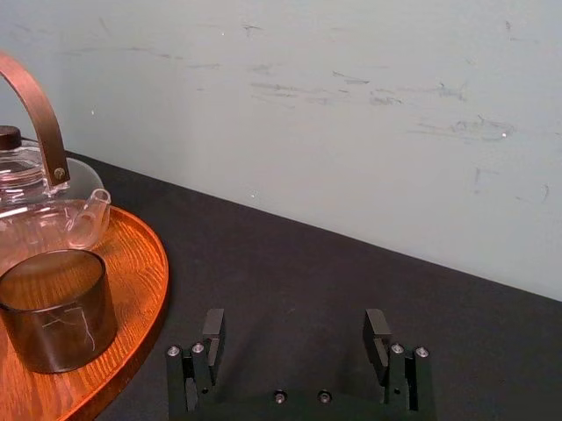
> distance from the spot at (347, 364) to the spot at (329, 175)?
A) 0.048 m
B) 0.103 m
C) 0.220 m
C
> Find the distance between the spot at (329, 175) and the camera.
A) 2.094 m
B) 0.710 m
C) 1.219 m
D) 0.413 m
D
> How far is the spot at (14, 30) from where the picture was taken?
A) 0.276 m
B) 0.077 m
C) 0.525 m
D) 0.145 m
C
> From the camera's point of view, which is nearer: the spot at (101, 281) or the spot at (337, 351)?
A) the spot at (101, 281)
B) the spot at (337, 351)
A
